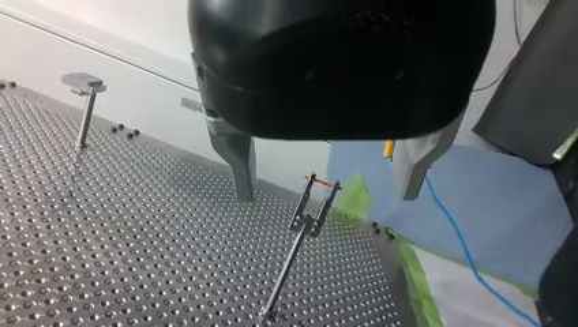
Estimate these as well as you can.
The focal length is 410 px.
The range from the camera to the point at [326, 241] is 67.5 centimeters.
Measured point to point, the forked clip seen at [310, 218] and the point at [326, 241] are 27.4 centimeters apart.
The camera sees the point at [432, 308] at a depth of 60.2 centimeters.
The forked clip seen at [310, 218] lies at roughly 41.2 centimeters from the camera.
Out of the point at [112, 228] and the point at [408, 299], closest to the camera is the point at [112, 228].
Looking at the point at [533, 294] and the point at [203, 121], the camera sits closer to the point at [533, 294].
